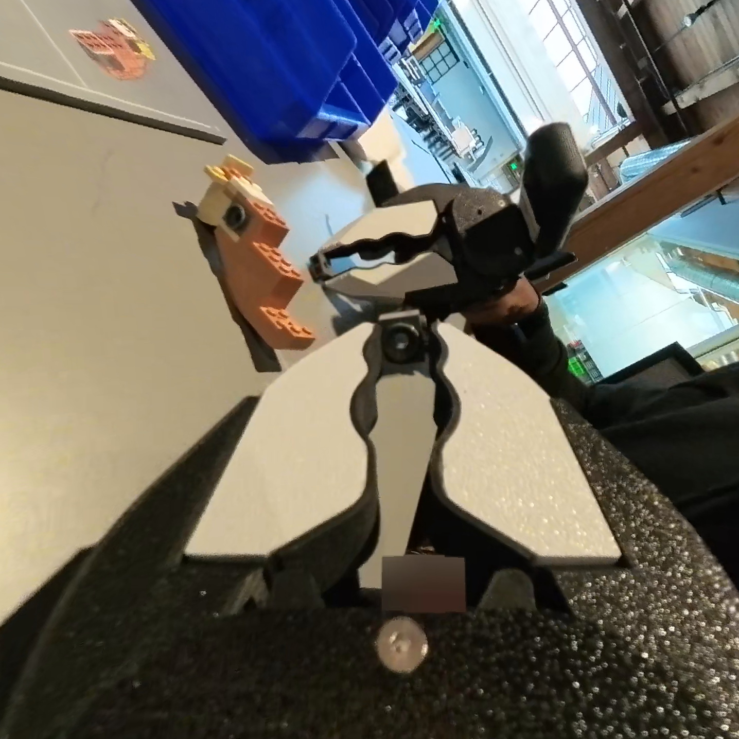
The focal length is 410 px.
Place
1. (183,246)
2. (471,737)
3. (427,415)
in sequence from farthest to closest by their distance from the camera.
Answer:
(427,415)
(183,246)
(471,737)

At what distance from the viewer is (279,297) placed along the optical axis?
202 millimetres

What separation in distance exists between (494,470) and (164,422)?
116 mm

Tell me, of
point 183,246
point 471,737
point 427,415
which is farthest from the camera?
point 427,415

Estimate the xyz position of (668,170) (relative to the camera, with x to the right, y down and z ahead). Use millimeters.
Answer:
(1090, -720, 1389)

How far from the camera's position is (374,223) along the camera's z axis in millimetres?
292

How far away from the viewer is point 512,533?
2.52 inches

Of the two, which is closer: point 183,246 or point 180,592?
point 180,592

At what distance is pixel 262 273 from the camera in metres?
0.196

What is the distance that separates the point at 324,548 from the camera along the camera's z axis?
0.069 m

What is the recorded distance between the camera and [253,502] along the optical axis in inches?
2.86

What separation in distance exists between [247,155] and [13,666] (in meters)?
0.297

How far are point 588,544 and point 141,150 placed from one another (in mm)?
245

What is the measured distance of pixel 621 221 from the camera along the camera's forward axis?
1.488m

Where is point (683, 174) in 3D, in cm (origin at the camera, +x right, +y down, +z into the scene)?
(113.9, -70.3, 138.0)

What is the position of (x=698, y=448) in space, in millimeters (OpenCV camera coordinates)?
(228, 55, 265)

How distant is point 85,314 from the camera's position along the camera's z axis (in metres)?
0.144

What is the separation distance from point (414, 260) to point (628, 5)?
6167 mm

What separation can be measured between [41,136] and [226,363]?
10.6 cm

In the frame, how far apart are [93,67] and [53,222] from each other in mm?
108

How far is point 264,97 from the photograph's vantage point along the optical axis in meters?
0.308
